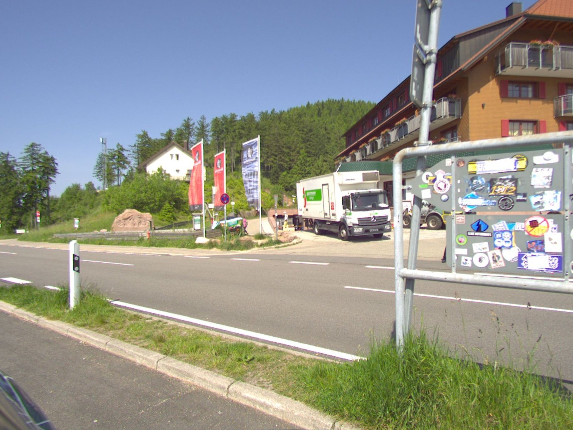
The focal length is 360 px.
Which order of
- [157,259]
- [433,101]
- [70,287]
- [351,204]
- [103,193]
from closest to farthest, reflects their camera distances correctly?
[433,101], [70,287], [157,259], [351,204], [103,193]

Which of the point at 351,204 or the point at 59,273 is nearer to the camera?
the point at 59,273

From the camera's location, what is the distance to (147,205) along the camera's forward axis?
136ft

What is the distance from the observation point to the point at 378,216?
59.9 feet

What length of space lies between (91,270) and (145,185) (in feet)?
109

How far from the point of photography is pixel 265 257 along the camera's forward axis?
610 inches

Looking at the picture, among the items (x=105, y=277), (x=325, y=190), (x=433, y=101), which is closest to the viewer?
(x=433, y=101)

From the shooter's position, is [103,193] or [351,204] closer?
[351,204]

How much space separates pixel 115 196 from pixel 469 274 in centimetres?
4211

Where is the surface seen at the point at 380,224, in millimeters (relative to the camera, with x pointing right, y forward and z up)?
(4886, 18336, -470)

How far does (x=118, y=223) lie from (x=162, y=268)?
85.8ft

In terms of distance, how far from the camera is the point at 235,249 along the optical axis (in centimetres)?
1834

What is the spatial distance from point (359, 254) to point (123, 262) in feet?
31.4

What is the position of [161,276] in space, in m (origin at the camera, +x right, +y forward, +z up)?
(-3.46, 10.07, -1.65)

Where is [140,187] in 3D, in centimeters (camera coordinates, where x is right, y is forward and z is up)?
(-1722, 4276, 320)

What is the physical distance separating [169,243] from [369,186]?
41.3 ft

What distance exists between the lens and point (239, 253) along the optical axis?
59.1 ft

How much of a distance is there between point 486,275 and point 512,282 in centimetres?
120

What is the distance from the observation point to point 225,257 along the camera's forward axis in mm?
16678

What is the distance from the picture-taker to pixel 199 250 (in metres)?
19.8

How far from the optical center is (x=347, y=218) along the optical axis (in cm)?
1854

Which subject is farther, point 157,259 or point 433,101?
point 157,259

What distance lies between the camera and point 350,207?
63.5ft
